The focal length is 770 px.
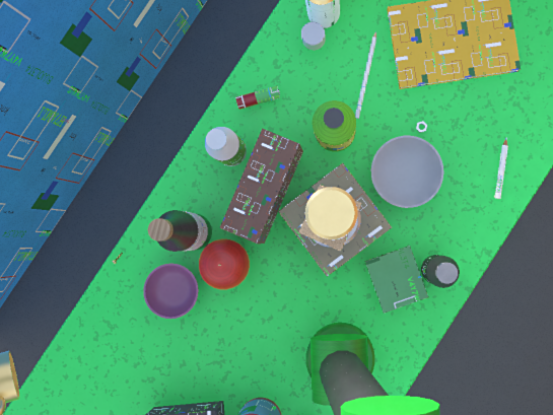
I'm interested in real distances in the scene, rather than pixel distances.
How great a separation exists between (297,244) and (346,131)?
215 millimetres

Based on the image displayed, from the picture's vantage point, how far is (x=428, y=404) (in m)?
0.641

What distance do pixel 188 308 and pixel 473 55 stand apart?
61.3cm

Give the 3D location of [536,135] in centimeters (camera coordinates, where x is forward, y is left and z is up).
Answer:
(121.7, -42.1, 11.7)

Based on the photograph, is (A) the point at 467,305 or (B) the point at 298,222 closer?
(B) the point at 298,222

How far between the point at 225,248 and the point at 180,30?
1010 mm

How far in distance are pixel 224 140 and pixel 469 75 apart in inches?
16.34

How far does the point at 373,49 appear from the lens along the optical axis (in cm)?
124.2

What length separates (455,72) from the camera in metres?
1.217

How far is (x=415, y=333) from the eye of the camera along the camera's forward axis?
4.006 ft

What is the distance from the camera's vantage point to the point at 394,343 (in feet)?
4.014

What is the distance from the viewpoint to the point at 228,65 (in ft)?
6.765

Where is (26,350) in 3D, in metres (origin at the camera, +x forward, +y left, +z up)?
(2.078, 0.657, -0.377)

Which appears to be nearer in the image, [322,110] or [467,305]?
[322,110]

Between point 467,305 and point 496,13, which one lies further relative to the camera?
point 467,305

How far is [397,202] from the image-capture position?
1.210 m

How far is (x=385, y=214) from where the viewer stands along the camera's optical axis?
4.047 feet
